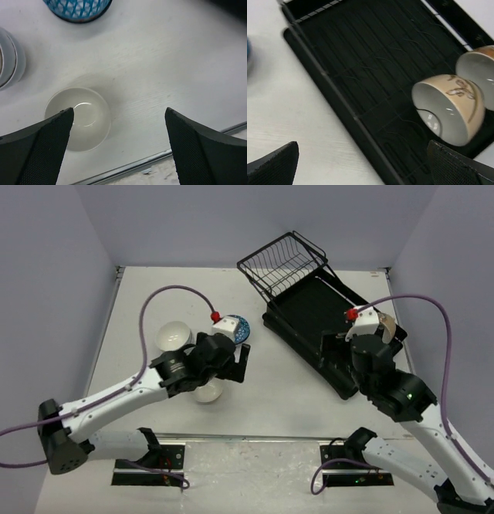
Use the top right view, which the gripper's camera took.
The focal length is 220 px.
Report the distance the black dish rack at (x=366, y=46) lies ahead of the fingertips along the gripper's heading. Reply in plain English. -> Something like 12.3 inches.
